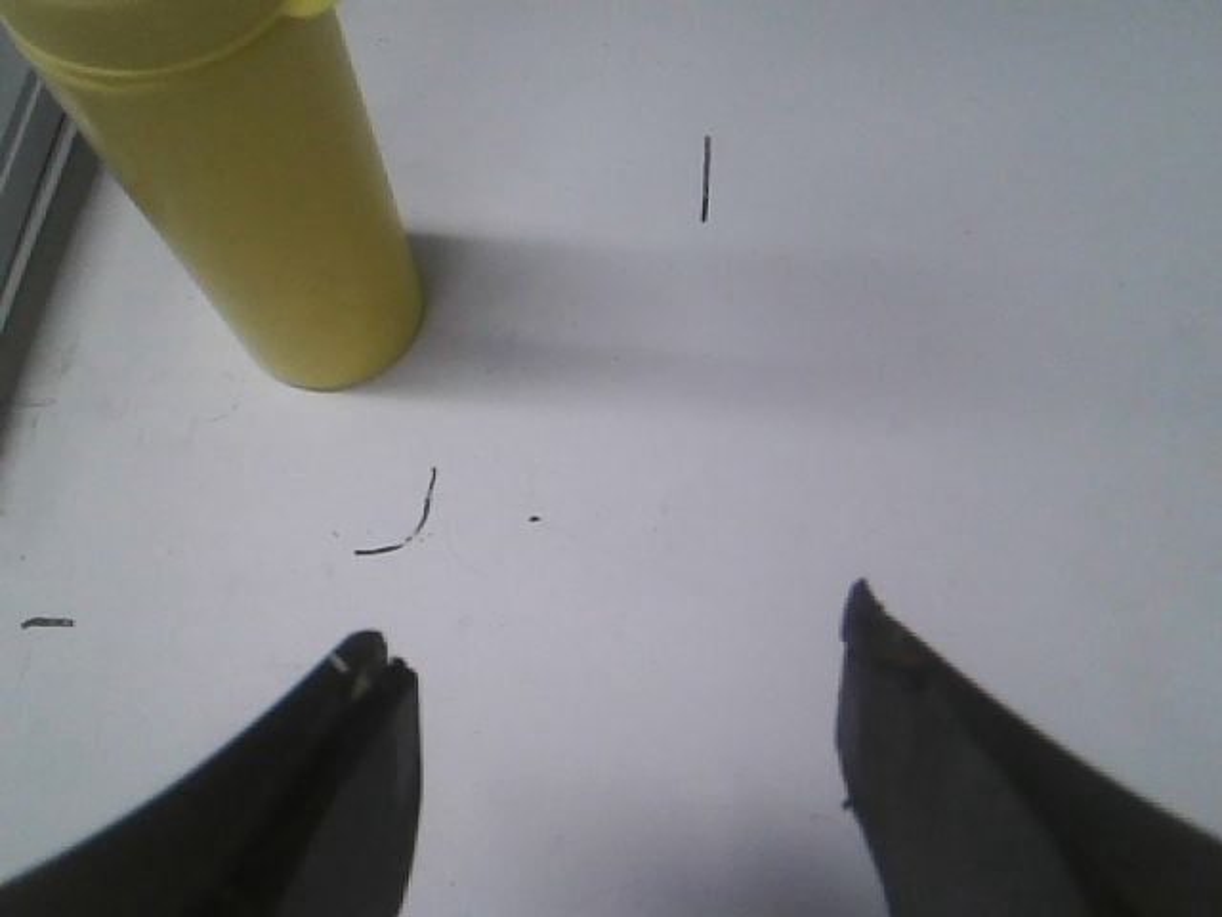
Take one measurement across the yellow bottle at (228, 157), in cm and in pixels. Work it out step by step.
True span ≈ 6.3 cm
Edges: (148, 218), (352, 65)
Span in pixels = √((352 − 148)² + (218 − 65)²) = 255 px
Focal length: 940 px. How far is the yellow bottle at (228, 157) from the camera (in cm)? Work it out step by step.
Depth = focal length × true span / span in pixels = 940 × 6.3 / 255 = 23.2 cm
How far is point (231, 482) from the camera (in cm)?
30.2
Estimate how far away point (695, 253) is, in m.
0.339
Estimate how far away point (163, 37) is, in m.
0.177
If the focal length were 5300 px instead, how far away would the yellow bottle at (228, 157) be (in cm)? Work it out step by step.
Depth = focal length × true span / span in pixels = 5300 × 6.3 / 255 = 130.9 cm
